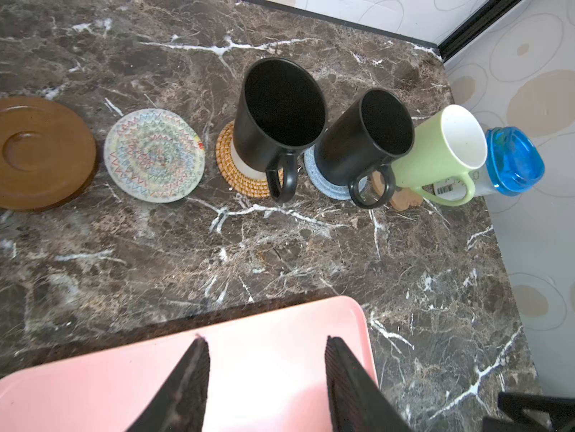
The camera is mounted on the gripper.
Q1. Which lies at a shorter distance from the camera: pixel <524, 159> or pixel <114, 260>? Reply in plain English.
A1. Comparing pixel <524, 159> and pixel <114, 260>, the smaller distance from the camera belongs to pixel <114, 260>.

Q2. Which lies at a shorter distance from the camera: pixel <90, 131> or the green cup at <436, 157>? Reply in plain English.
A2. Comparing pixel <90, 131> and the green cup at <436, 157>, the smaller distance from the camera belongs to pixel <90, 131>.

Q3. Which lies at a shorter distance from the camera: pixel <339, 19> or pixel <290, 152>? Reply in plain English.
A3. Comparing pixel <339, 19> and pixel <290, 152>, the smaller distance from the camera belongs to pixel <290, 152>.

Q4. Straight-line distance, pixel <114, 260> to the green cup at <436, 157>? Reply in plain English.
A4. Measured point to point, pixel <114, 260> and the green cup at <436, 157> are 392 mm apart.

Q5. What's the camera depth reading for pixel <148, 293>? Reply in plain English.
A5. The depth of pixel <148, 293> is 238 mm.

